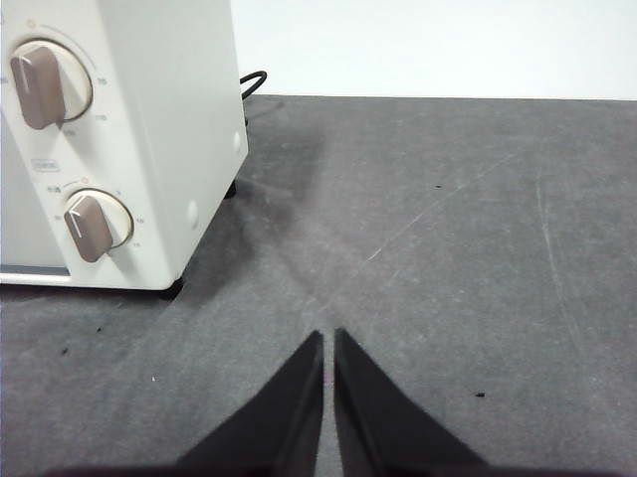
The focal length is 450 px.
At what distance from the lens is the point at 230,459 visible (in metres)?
0.07

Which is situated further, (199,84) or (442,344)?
(199,84)

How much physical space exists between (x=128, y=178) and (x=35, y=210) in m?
0.07

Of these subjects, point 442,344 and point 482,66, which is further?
point 482,66

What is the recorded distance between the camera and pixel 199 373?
257mm

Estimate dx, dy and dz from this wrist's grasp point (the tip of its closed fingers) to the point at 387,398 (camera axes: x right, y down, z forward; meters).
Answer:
(0.010, 0.001, -0.039)

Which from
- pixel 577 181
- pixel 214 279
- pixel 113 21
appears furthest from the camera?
pixel 577 181

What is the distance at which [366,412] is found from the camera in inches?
3.13

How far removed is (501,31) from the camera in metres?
0.61

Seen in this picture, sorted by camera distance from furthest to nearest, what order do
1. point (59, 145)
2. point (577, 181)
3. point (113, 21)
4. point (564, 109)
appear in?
point (564, 109) → point (577, 181) → point (59, 145) → point (113, 21)

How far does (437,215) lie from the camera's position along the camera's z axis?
0.40 metres

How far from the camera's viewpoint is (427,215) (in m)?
0.40

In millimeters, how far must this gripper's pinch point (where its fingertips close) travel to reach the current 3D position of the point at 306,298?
187

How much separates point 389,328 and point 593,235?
206mm

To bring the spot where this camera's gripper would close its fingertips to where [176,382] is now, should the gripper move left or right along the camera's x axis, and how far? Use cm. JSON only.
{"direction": "left", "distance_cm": 8.5}

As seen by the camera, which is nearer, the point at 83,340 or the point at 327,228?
the point at 83,340

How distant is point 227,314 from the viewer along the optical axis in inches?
11.67

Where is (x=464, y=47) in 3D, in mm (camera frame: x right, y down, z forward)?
(190, -263, 623)

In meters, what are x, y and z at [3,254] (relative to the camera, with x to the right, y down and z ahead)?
(-0.198, 0.011, 0.276)

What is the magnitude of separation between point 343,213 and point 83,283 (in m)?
0.21

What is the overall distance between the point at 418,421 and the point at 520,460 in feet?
0.57

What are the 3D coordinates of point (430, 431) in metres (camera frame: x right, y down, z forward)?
(0.017, 0.032, 0.074)

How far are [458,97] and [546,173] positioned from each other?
0.25 meters

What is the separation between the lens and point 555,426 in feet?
0.75

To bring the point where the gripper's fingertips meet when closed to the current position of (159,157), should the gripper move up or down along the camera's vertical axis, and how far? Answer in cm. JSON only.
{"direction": "up", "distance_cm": 7.3}

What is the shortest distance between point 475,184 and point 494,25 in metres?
0.29

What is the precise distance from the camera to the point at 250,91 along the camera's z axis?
2.116 ft
